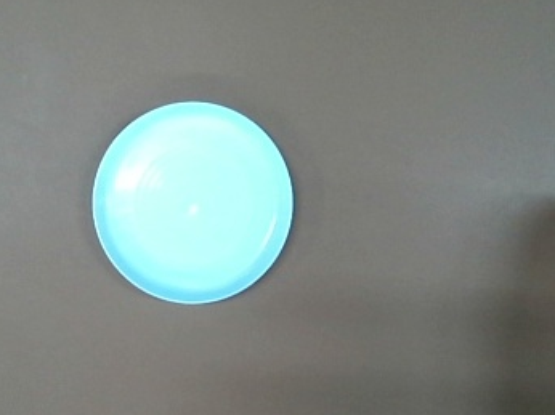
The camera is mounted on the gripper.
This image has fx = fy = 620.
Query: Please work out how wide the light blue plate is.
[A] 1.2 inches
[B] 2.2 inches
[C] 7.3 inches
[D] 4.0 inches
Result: C
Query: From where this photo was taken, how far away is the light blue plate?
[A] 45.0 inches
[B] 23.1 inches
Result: B
